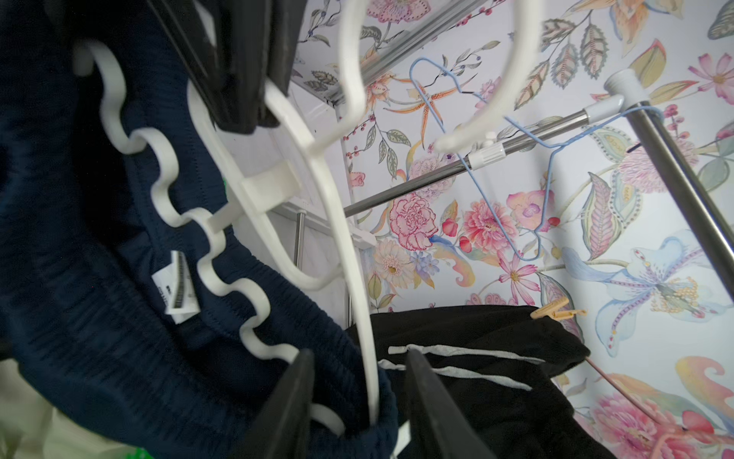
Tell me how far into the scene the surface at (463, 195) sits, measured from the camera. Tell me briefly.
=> It's 0.633 m away.
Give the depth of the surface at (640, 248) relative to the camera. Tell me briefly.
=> The depth is 0.455 m.
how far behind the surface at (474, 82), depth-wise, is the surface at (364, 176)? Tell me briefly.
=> Something like 0.164 m.
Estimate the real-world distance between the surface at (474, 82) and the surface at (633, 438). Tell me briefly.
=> Looks like 0.720 m.
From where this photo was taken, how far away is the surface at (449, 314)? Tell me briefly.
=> Around 0.498 m.
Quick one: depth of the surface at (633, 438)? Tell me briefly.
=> Estimated at 0.444 m.
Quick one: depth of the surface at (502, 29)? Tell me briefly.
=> Approximately 0.600 m.
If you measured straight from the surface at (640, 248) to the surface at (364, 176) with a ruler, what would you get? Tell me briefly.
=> ~0.615 m
